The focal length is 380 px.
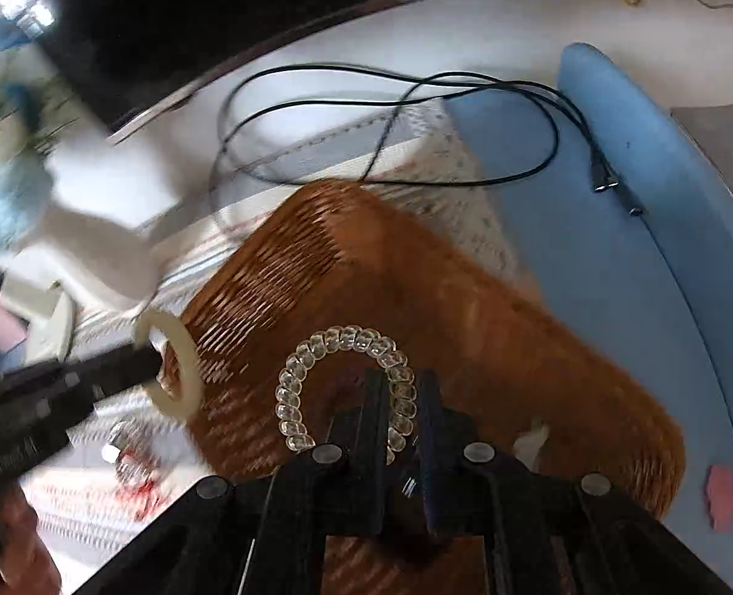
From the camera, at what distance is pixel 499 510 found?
0.059 meters

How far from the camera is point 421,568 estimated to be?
0.570 feet

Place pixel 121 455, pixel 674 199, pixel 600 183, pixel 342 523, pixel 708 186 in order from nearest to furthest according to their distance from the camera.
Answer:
pixel 342 523
pixel 708 186
pixel 674 199
pixel 600 183
pixel 121 455

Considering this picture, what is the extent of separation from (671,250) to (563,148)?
133 millimetres

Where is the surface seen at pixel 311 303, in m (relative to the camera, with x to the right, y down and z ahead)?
(-0.040, 0.005, 0.277)

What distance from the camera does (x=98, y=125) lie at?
201 millimetres

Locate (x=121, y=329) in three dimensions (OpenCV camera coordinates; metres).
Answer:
(-0.284, 0.039, 0.368)

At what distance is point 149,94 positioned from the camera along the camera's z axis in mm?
194

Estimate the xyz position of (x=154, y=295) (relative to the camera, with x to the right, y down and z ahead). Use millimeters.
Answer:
(-231, -1, 366)

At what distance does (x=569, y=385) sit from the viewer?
6.70 inches

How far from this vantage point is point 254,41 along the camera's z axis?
18.1 centimetres

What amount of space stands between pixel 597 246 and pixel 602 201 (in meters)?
0.044

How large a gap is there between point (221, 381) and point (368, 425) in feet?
0.659

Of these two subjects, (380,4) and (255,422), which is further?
(255,422)

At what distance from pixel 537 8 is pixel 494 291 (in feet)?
0.981

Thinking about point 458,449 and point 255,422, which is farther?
point 255,422

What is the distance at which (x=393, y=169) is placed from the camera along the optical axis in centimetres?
32.0

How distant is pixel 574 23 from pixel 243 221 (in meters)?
0.399

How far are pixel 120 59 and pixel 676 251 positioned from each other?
0.400 m

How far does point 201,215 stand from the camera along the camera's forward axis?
1.260ft

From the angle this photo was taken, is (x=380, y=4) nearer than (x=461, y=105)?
Yes

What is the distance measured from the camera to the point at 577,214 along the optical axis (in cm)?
25.4

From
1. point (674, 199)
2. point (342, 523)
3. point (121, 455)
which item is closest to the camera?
point (342, 523)
